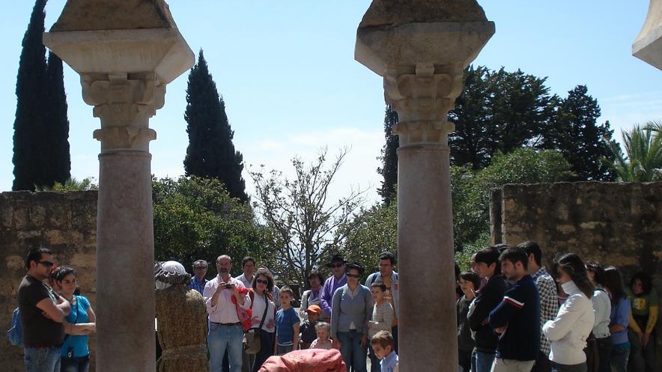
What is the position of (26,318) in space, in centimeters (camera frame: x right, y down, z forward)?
(-230, 100, 639)

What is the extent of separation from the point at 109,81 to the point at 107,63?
0.35ft

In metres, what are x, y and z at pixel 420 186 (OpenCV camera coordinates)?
(0.49, 0.00, 4.72)

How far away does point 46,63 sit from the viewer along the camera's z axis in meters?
29.6

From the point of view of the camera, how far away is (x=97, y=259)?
15.6ft

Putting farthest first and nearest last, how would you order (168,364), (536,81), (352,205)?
(536,81) > (352,205) > (168,364)

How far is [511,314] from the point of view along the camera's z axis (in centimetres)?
548

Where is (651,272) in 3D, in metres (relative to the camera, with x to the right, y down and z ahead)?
(3.49, 0.95, 9.45)

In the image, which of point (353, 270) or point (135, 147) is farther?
point (353, 270)

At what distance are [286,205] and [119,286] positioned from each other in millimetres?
16181

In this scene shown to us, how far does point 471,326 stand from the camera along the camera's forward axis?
6.09 metres

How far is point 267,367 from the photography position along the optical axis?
440cm

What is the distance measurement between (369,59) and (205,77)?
3517 centimetres

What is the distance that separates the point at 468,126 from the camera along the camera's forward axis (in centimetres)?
3835

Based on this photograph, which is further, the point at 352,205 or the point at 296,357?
the point at 352,205

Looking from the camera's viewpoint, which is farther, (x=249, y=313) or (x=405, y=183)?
(x=249, y=313)

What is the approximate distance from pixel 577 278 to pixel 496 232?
375 centimetres

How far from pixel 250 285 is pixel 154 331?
17.8 feet

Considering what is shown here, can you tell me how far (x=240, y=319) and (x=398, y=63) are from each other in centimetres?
487

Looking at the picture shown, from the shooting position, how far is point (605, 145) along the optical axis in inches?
1538

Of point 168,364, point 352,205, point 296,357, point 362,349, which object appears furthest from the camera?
point 352,205

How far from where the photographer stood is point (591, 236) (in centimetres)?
945

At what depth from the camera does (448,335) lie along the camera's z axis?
474 cm
